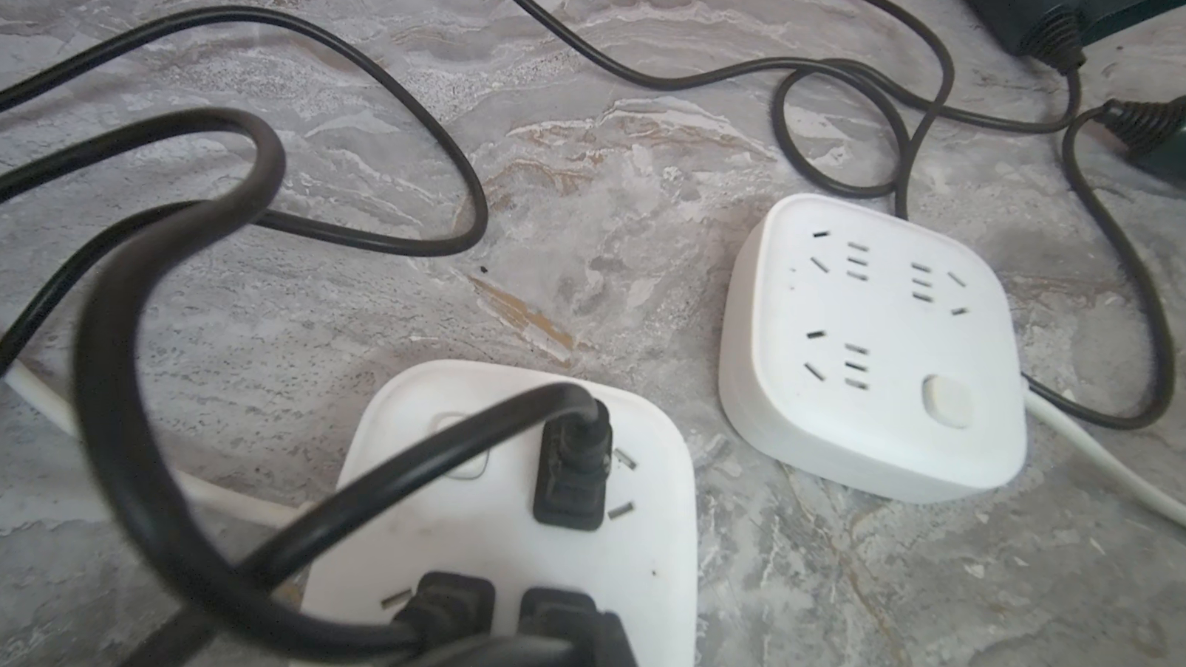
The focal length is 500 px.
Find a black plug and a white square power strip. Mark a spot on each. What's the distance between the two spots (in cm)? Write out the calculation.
Black plug: pixel (575, 496), depth: about 12.3 cm
White square power strip: pixel (870, 363), depth: about 16.1 cm
Offset across the image: about 10.1 cm
Depth offset = 16.1 - 12.3 = 3.8 cm
Distance = sqrt(offset across the image^2 + depth offset^2) = sqrt(10.1^2 + 3.8^2) = 10.8 cm
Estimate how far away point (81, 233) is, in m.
0.17
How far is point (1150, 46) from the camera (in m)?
0.32
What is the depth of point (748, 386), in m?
0.16
